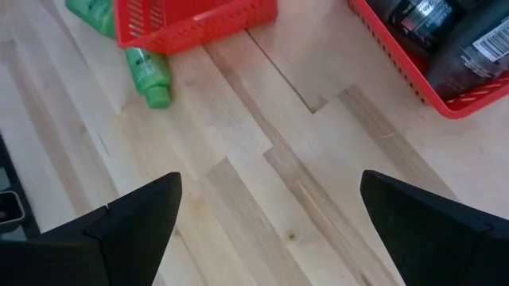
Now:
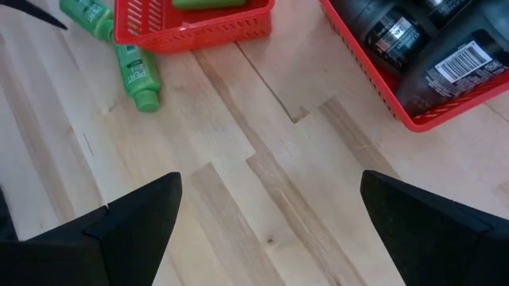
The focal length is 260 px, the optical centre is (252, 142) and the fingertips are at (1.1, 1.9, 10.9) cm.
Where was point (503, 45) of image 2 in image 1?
out of view
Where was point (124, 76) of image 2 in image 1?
[134, 73]
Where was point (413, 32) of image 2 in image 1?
[445, 7]
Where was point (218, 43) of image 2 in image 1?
[226, 32]
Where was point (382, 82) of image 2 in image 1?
[409, 63]
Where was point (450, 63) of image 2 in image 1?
[491, 38]
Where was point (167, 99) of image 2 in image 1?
[179, 94]
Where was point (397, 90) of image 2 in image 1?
[426, 72]
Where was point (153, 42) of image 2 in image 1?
[156, 41]
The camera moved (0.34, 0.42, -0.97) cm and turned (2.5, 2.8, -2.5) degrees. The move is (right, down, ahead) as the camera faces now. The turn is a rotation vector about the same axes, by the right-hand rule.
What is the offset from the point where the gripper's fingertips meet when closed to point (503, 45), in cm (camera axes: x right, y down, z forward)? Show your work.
Same point in image 1: out of view, so can't triangulate
Depth ≈ 14.1 cm
Right of the camera ≈ 13.8 cm
Down from the camera ≈ -5.3 cm
Offset = (right, down, depth) − fingertips = (13.8, -5.3, 14.1) − (1.1, 1.9, 10.9) = (12.7, -7.2, 3.2) cm
If I closed now, would that point be between the fingertips? no
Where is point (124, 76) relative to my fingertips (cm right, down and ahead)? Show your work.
Same point in image 1: (134, 73)
Lens distortion: small
Corrected for the turn = (134, 73) rotated by (-2.5, -2.8, 2.5) degrees = (123, 78)
Parallax in y = 78 − 76 = 2 px, too small to triangulate
Depth ≈ 26.8 cm
Right of the camera ≈ -13.4 cm
Down from the camera ≈ -6.9 cm
Offset = (right, down, depth) − fingertips = (-13.4, -6.9, 26.8) − (1.1, 1.9, 10.9) = (-14.5, -8.8, 15.9) cm
If I closed now, would that point be between the fingertips? no
